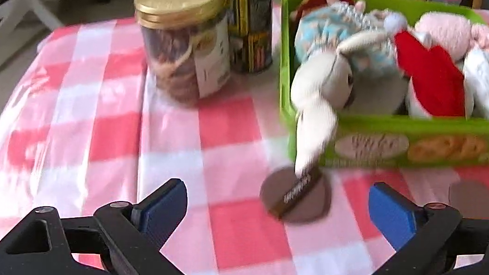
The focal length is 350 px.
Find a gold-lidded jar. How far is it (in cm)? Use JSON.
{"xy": [184, 34], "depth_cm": 27.9}
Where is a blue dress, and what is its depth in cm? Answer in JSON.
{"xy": [327, 25], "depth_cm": 27.9}
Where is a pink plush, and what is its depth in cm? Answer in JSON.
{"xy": [444, 28], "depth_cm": 32.9}
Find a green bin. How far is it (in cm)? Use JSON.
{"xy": [420, 149], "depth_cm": 26.8}
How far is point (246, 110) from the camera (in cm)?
33.3
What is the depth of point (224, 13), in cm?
30.2
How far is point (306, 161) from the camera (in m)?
0.209
